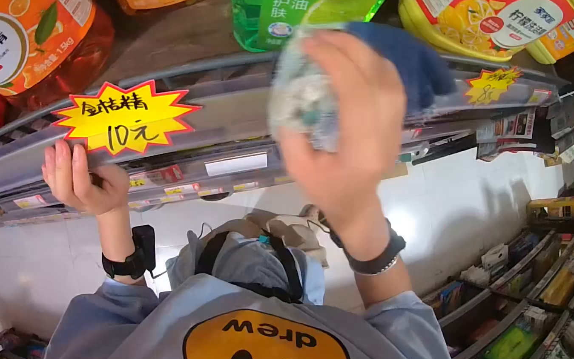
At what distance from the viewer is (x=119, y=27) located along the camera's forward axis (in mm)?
154

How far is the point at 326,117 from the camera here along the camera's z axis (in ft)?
0.470

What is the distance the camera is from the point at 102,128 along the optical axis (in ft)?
0.499

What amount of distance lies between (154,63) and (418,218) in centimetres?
174.5

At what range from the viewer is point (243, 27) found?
162 millimetres

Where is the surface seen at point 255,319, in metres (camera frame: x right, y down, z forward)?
(-0.035, 0.172, 0.288)

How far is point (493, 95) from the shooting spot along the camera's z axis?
235mm

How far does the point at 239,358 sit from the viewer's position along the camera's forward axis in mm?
208

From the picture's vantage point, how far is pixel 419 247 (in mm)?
1614

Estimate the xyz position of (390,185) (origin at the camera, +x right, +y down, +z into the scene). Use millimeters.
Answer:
(650, 41, 1553)

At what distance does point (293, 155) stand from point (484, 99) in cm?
25.8

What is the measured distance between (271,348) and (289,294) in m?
0.197

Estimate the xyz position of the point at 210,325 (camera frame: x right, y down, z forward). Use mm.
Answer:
(-81, 164, 252)

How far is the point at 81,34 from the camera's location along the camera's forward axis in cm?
10.9

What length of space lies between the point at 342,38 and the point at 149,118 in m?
0.134

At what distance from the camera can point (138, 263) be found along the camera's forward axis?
304mm
